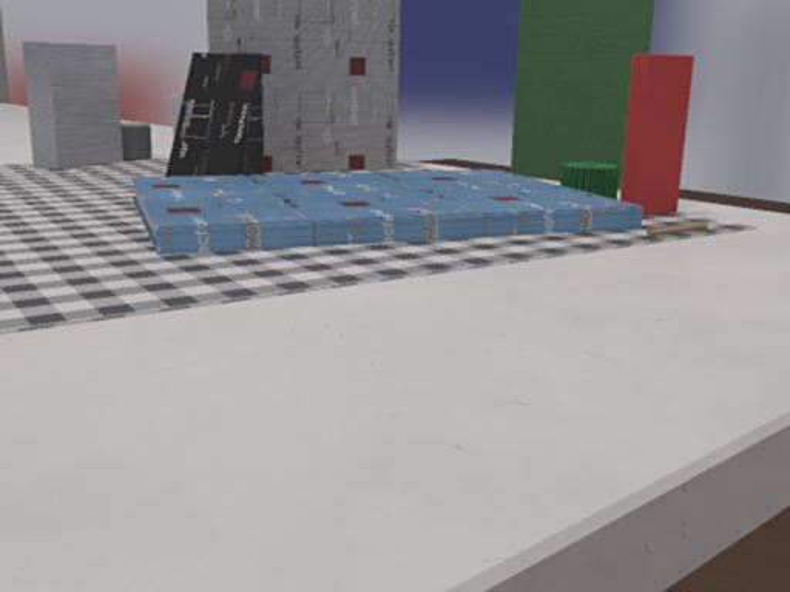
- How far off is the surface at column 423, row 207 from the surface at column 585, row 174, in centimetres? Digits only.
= 15.0
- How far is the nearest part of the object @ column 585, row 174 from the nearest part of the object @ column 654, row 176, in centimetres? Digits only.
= 3.3
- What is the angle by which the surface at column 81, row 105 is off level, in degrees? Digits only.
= 90
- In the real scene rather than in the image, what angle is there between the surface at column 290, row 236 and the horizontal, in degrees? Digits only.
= 90
